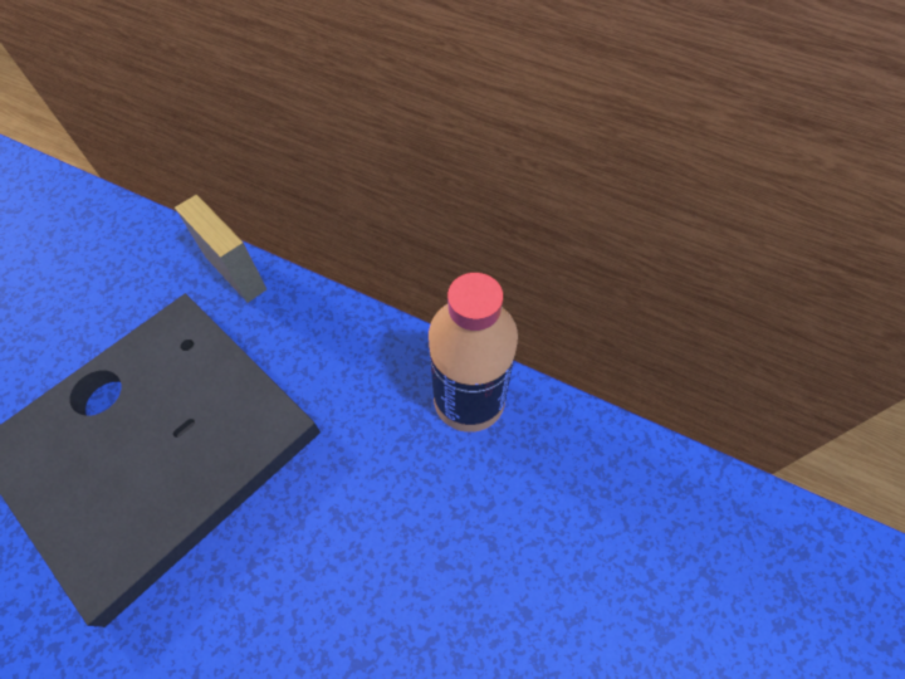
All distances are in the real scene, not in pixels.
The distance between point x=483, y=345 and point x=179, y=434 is 238mm.
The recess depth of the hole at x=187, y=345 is 12mm.
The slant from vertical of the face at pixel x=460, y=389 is 0 deg.
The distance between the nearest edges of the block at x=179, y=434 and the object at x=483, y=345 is 86mm.
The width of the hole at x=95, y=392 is 36mm.
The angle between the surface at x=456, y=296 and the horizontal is 0 deg.
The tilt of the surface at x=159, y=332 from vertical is 90 deg.
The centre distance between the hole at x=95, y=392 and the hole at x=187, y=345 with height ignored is 70mm.
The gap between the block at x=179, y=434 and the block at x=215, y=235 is 32mm.
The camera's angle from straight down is 29 deg.
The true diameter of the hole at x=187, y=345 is 10mm.
